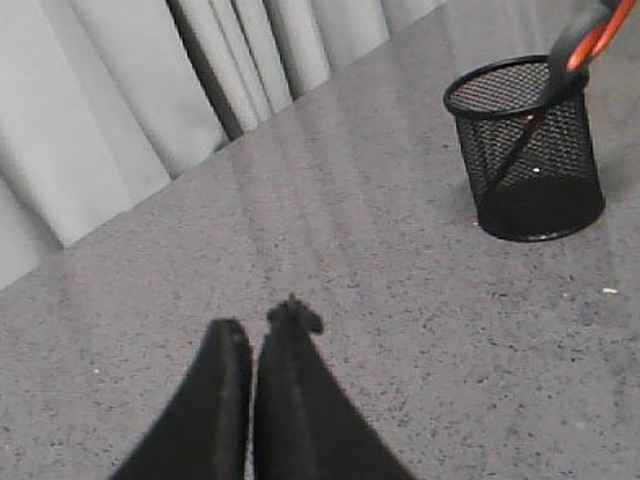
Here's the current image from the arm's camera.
Q: At what distance from the camera does pixel column 274, row 453 appear? A rough figure will do.
A: about 9 cm
Q: How far is pixel column 78, row 409 from where the picture was taken? A rough figure will do.
A: about 51 cm
Q: how far between pixel column 87, row 404 and pixel column 346, row 65
A rough figure will do.
A: about 61 cm
Q: I want to know how far pixel column 0, row 368 is from the camera. A rough figure will do.
A: about 57 cm
Q: Compute the depth of pixel column 424, row 264 in camera coordinates. A rough figure will do.
A: about 55 cm
Q: Where along the depth axis is pixel column 87, row 404, counting from the camera? A rough figure will do.
A: about 51 cm
